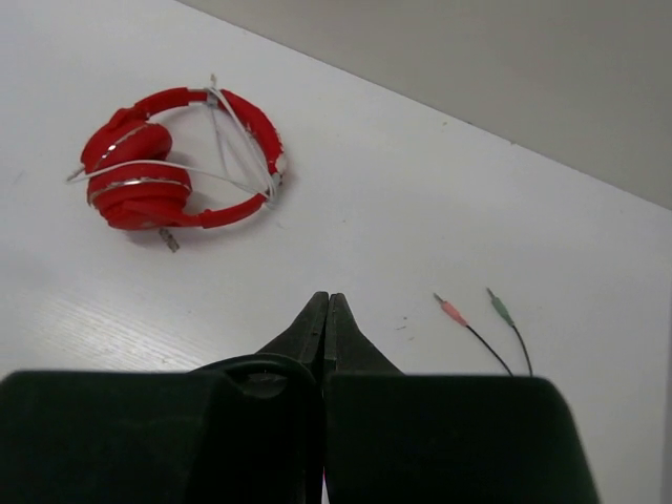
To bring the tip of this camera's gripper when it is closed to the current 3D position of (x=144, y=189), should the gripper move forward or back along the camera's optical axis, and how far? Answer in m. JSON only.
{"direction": "forward", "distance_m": 0.218}

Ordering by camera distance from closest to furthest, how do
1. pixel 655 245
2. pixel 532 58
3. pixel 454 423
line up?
pixel 454 423, pixel 532 58, pixel 655 245

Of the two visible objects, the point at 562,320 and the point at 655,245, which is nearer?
the point at 562,320

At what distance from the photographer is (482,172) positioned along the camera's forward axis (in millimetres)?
519

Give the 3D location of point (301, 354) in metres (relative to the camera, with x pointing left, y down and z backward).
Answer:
(0.009, 0.023, -0.088)

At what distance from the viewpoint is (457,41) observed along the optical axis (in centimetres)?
45.2

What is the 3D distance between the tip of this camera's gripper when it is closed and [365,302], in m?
0.286

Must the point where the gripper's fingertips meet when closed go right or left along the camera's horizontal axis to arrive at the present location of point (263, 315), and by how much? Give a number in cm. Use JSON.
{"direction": "left", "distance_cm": 7.6}

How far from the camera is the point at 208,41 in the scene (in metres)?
0.538

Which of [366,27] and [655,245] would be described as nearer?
[366,27]

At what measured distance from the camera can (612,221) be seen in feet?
1.704

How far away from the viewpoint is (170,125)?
0.480 meters

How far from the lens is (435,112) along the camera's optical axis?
0.545 meters

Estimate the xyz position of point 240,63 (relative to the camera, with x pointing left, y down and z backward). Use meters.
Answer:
(0.135, -0.240, -0.531)

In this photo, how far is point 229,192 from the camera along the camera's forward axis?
458mm

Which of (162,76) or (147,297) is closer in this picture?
(147,297)

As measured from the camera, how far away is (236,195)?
457mm

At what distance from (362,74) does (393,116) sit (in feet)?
0.239

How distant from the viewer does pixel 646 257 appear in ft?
1.657

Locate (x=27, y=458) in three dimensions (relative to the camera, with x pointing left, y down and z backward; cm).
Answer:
(2.3, 1.5, -3.0)

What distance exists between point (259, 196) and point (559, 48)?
34.1 cm

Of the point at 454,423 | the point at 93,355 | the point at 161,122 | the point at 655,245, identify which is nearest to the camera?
the point at 454,423

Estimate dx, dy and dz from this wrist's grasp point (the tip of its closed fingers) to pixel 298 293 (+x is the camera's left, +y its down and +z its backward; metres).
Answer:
(0.042, 0.027, -0.276)

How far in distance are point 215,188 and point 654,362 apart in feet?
1.722

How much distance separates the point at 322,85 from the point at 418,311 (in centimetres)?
31.5

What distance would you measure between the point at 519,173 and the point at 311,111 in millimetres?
277

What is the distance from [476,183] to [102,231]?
427 millimetres
